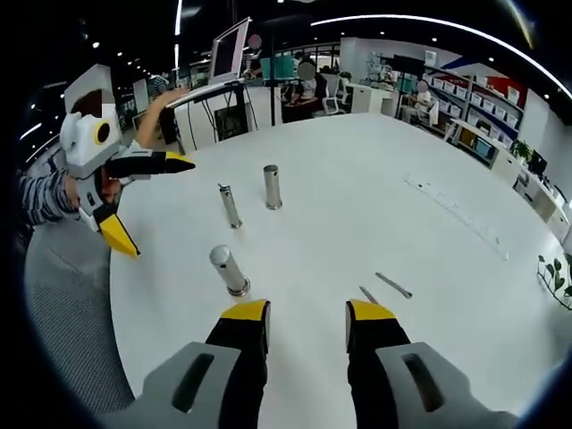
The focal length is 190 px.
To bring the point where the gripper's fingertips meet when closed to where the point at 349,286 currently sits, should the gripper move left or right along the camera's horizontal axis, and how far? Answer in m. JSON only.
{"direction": "right", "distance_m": 0.052}

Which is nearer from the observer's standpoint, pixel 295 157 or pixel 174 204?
pixel 174 204

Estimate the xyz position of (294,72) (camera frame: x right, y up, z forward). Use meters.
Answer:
(-0.030, 1.333, 1.358)

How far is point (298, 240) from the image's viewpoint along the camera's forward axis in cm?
23.7

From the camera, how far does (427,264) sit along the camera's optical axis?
0.203 m

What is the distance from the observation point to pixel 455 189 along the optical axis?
33.7 cm

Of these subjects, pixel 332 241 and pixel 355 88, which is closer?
pixel 332 241

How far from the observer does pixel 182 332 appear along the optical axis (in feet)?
0.472

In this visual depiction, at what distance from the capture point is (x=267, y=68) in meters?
1.335

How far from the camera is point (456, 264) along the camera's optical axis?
198mm

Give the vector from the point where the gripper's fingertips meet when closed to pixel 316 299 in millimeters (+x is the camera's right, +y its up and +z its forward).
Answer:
(16, -21, 55)

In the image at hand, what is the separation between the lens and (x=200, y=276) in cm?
19.5

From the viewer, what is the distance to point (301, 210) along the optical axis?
0.276 m

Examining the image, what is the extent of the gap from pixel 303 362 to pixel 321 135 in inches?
20.90

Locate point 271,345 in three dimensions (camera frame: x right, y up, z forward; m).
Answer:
(-0.024, -0.118, 0.146)

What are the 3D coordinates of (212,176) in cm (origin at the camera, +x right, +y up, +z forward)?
(-17.4, 8.6, 35.2)

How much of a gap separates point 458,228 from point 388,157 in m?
0.252

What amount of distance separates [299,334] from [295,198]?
0.655 feet

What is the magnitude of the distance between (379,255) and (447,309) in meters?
0.120

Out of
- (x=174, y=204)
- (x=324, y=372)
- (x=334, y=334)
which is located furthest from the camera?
(x=174, y=204)

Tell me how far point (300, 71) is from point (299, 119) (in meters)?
0.615

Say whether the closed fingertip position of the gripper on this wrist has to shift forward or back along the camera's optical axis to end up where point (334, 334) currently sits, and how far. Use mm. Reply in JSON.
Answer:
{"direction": "forward", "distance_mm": 27}

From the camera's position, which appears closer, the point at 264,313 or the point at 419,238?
the point at 264,313

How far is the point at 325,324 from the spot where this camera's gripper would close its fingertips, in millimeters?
59

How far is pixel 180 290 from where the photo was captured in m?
0.178

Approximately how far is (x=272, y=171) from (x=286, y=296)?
0.152m

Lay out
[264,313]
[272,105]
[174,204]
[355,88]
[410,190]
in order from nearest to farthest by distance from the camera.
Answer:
[264,313], [174,204], [410,190], [272,105], [355,88]
